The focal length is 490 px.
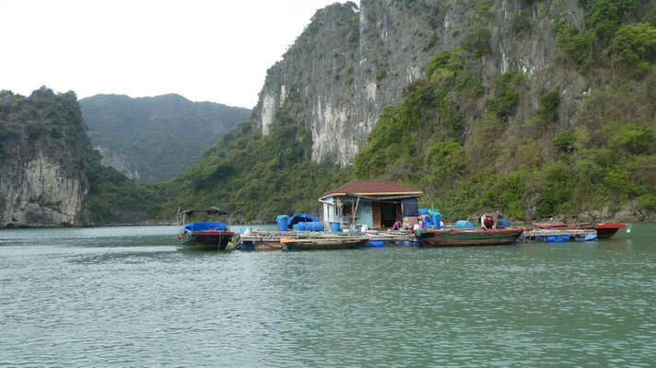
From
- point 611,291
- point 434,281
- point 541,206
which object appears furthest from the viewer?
point 541,206

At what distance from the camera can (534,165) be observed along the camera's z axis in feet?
171

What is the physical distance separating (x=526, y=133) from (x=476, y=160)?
21.0ft

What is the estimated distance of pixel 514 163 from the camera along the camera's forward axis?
54.4 m

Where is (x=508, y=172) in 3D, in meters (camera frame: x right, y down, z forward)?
(20.00, -1.28, 54.06)

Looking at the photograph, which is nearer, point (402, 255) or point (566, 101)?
point (402, 255)

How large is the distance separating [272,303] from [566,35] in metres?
52.1

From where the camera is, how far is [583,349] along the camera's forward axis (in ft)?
31.7

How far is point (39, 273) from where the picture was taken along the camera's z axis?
2466 cm

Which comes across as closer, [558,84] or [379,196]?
[379,196]

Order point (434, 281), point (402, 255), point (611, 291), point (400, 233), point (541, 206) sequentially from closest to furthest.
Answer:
point (611, 291), point (434, 281), point (402, 255), point (400, 233), point (541, 206)

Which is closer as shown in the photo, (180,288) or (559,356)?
(559,356)

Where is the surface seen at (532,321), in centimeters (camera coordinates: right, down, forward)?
(498, 336, 1188)

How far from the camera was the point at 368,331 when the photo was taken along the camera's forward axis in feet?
37.6

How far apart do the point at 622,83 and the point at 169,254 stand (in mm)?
47675

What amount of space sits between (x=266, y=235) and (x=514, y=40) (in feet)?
147

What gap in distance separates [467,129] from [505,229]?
34.7m

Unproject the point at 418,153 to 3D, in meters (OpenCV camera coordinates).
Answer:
(13.01, -4.43, 69.81)

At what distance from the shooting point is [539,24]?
2311 inches

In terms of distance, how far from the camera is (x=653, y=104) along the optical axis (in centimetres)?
4844

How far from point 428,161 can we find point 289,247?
116 ft

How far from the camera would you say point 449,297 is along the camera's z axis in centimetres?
1512

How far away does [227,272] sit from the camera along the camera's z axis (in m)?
23.0
